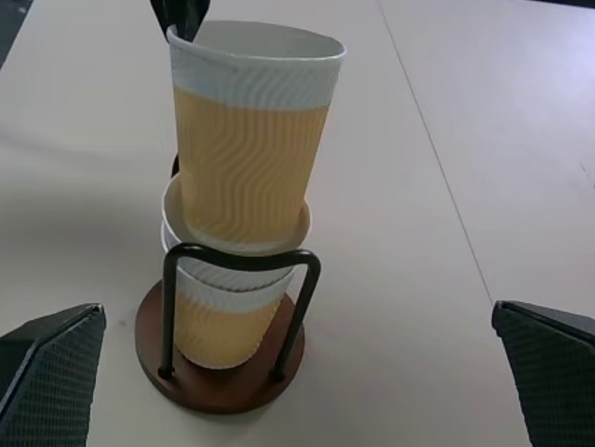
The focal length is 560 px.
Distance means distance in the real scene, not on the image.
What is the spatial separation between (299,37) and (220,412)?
0.660 feet

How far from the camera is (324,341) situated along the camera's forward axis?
1.169ft

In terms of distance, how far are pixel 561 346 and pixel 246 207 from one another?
0.520 ft

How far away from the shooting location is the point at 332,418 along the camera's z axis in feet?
1.059

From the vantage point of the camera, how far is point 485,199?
0.497 m

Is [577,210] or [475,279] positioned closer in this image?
[475,279]

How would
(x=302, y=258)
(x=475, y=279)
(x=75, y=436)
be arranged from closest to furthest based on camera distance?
(x=75, y=436), (x=302, y=258), (x=475, y=279)

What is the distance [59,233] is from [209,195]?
0.642 ft

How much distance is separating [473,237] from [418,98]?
0.622ft

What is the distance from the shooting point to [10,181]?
0.399 metres

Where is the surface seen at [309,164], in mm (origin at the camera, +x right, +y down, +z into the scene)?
(5, -24, 234)

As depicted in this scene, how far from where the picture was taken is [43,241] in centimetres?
36.7

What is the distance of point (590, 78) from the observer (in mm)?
707

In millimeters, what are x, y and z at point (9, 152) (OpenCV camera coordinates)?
(-225, -56, 418)

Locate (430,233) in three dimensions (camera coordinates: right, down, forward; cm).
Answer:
(10.5, 0.9, 45.3)

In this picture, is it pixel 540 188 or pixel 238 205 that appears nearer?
pixel 238 205

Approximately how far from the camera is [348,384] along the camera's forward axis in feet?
1.116

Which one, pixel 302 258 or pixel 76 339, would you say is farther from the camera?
pixel 302 258

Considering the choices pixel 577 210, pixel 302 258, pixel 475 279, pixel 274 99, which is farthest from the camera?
pixel 577 210

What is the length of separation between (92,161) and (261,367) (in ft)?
0.724

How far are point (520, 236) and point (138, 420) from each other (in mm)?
338

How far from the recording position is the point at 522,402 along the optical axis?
0.320 feet

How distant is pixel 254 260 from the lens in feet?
0.769
